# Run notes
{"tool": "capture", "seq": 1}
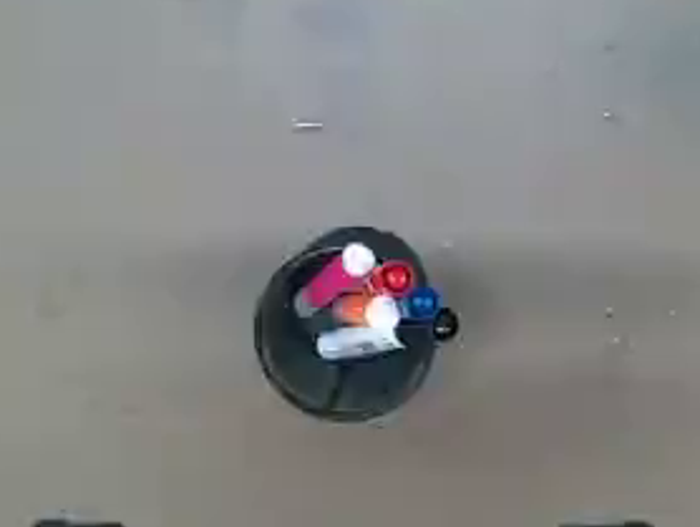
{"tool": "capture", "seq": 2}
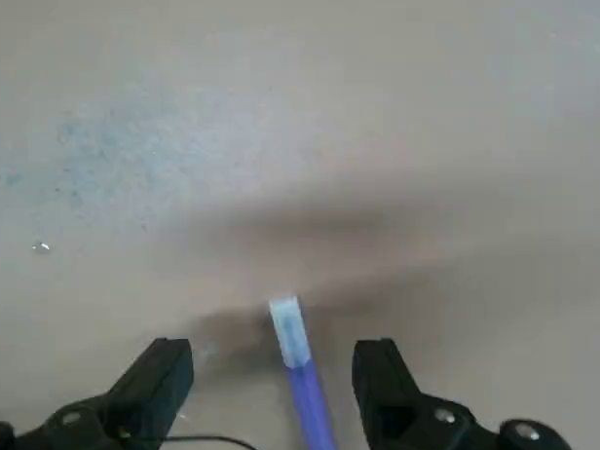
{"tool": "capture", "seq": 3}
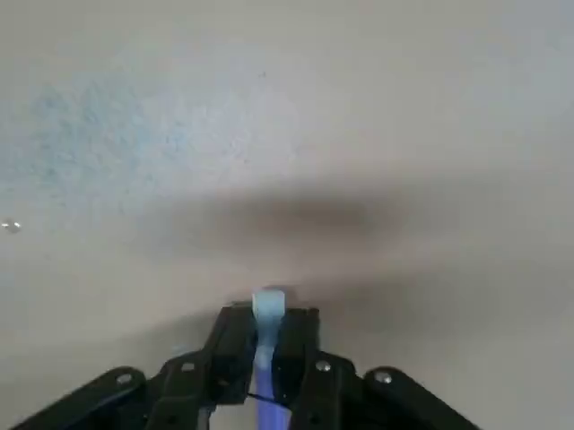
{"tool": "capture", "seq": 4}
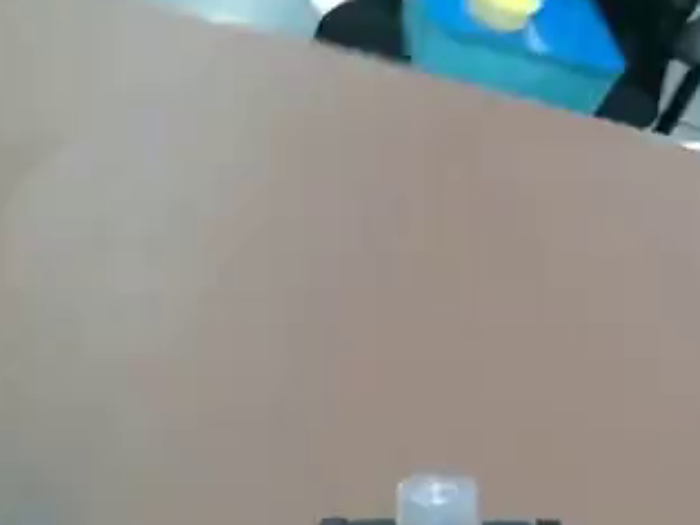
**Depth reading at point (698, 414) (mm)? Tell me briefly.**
Close to 571mm.

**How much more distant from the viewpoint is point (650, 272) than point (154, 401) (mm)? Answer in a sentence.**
It's 173mm farther away.

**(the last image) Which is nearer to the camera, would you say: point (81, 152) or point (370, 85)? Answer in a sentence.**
It looks like point (81, 152) is nearer.

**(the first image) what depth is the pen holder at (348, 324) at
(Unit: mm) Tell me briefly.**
465mm.

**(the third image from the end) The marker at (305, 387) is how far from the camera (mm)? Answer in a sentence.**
It's 207mm away.

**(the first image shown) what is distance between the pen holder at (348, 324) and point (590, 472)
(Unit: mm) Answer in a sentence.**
I'd say 211mm.

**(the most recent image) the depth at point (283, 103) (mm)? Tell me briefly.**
Close to 707mm.

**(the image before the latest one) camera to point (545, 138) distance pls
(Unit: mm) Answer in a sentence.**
I'd estimate 172mm.

